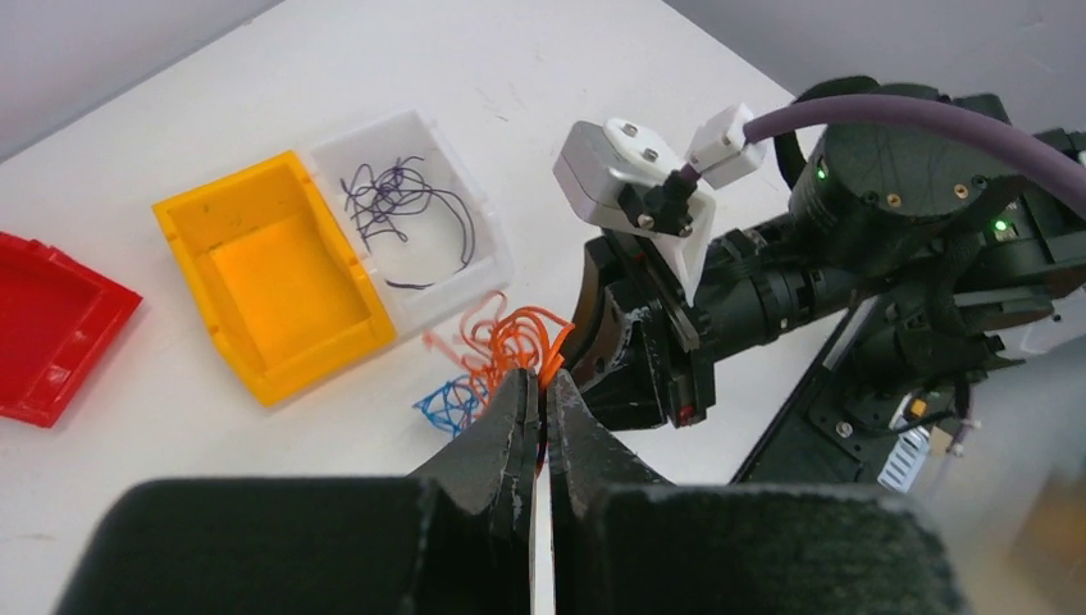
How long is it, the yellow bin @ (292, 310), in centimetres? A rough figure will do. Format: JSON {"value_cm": 18}
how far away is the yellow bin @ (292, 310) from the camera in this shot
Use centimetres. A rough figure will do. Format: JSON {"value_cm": 50}
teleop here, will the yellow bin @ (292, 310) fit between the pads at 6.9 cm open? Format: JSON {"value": false}
